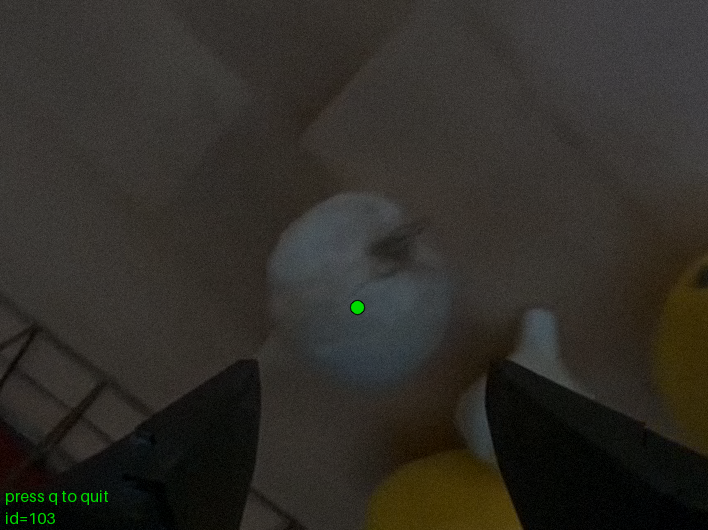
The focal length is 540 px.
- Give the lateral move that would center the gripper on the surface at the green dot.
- 0.5 centimeters to the left
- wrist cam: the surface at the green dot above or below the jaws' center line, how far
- 1.4 centimeters up
